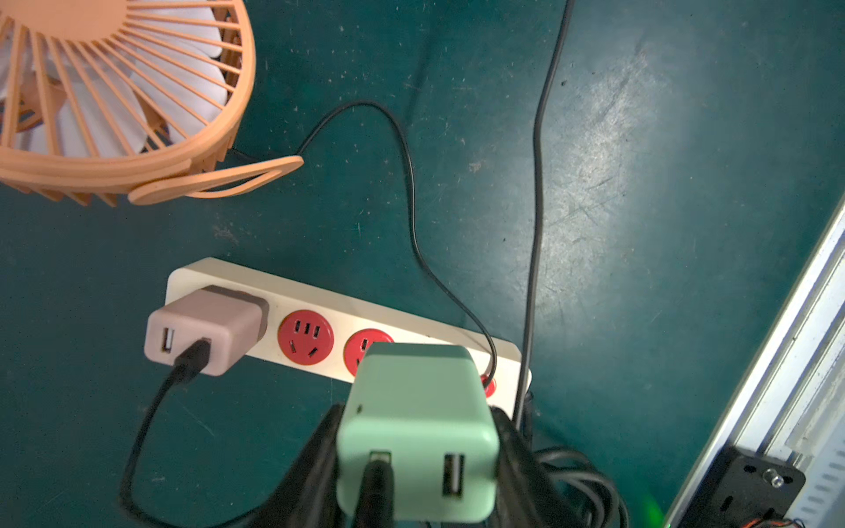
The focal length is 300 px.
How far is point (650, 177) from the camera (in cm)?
20.6
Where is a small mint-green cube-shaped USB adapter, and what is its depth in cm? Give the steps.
Position in the image: (418, 415)
Edges: (338, 429), (497, 435)
Size in pixels = sqrt((497 - 338)^2 + (435 - 429)^2) = 159 px
Physical size: about 4.0 cm
Depth = focal length * physical size / size in pixels = 300 * 4.0 / 159 = 7.5 cm
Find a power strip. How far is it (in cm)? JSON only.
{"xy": [344, 314], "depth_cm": 19.1}
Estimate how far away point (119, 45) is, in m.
0.110
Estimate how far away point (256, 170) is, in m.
0.156
